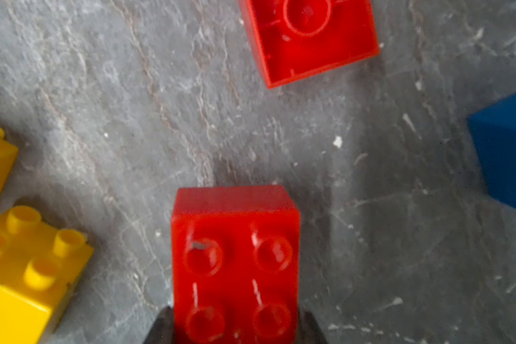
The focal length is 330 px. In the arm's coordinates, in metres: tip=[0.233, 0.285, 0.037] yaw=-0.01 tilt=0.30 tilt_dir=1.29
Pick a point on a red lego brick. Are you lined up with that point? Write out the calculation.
Red lego brick: pixel (235, 248)
Going straight down, the gripper lands at: (243, 324)
Error right in the image: about -0.002 m
Error up in the image: about 0.027 m
Image right, in the arm's axes = (cos(yaw), sin(yaw)) = (cos(-0.01), sin(-0.01)) = (1.000, -0.010)
Image up, in the arm's axes = (-sin(yaw), cos(yaw)) = (0.010, 1.000)
Move = error right * image right + error up * image up = -0.002 * (1.000, -0.010) + 0.027 * (0.010, 1.000) = (-0.002, 0.027) m
New position = tip + move = (0.233, 0.285) + (-0.002, 0.027) = (0.231, 0.312) m
Length of the move = sqrt((-0.002)^2 + 0.027^2) = 0.027 m
Lined up (within 0.02 m)? 0.027 >= 0.02, so no
